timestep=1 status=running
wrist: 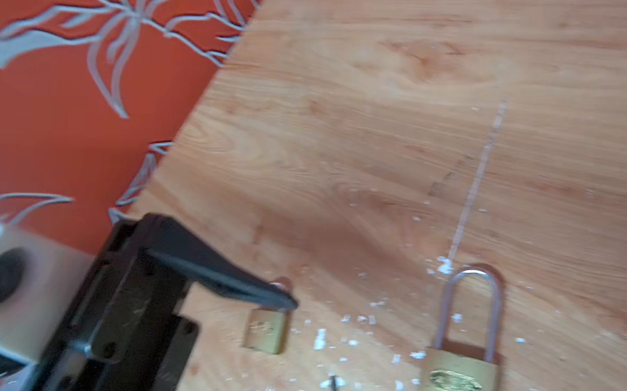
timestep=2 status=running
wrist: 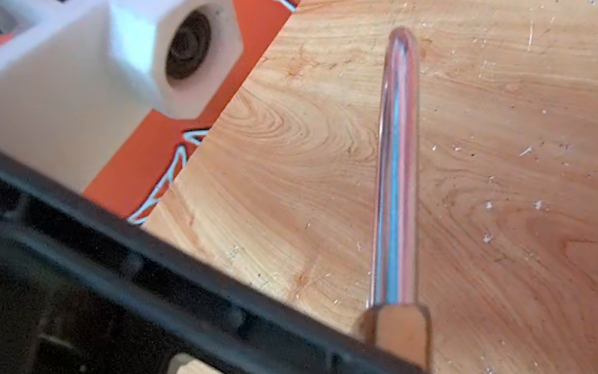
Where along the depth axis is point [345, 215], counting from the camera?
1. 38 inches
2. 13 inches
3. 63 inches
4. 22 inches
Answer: 2. 13 inches
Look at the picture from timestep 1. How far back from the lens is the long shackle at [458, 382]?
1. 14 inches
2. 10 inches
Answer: 2. 10 inches
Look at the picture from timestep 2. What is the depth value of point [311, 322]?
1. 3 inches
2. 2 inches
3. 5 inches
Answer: 1. 3 inches
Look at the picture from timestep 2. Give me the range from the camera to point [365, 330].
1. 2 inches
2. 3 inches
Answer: 2. 3 inches
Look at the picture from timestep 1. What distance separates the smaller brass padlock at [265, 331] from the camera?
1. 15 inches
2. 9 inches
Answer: 1. 15 inches
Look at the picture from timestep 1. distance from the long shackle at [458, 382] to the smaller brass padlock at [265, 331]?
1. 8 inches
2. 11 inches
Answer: 1. 8 inches
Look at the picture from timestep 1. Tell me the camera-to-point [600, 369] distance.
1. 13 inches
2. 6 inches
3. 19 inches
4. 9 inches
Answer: 4. 9 inches
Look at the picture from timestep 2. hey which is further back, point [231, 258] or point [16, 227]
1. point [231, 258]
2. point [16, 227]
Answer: 1. point [231, 258]
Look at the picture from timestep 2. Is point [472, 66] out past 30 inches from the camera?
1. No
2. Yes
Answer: 1. No
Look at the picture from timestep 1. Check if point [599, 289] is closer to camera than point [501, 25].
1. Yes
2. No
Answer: 1. Yes
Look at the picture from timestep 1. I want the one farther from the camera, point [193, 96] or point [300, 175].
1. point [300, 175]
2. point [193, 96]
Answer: 2. point [193, 96]
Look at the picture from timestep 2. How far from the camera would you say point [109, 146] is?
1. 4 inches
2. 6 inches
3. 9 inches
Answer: 2. 6 inches
